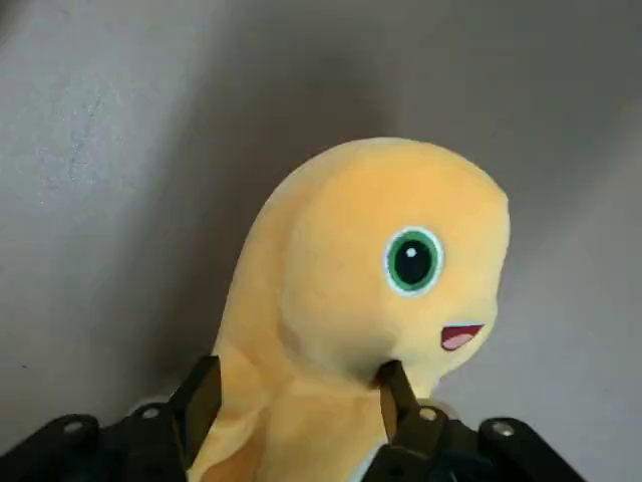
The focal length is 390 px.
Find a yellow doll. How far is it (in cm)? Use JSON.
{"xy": [371, 261], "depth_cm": 13.3}
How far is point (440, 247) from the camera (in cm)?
13.3
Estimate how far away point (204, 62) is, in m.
0.196
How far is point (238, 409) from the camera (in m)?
0.152
